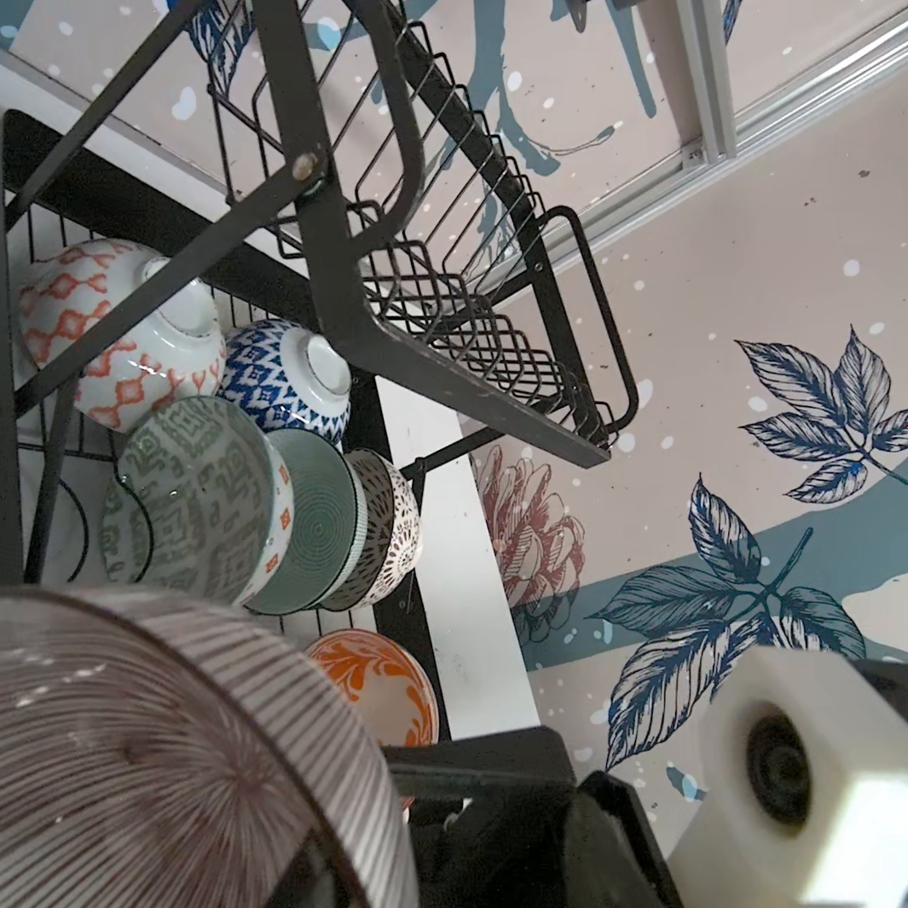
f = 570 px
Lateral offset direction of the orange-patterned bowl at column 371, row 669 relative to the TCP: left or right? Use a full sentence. To line up with the orange-patterned bowl at column 371, row 669, the gripper must shift left.
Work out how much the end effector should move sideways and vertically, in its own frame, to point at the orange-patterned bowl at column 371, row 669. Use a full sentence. In gripper coordinates, pointing the fingers straight at the orange-patterned bowl at column 371, row 669 calls for a shift of 5.9 centimetres to the left and 19.4 centimetres down.
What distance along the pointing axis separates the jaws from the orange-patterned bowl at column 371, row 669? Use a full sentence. Measured along the approach axis, the fingertips are short of the orange-patterned bowl at column 371, row 669 by 24.5 centimetres.
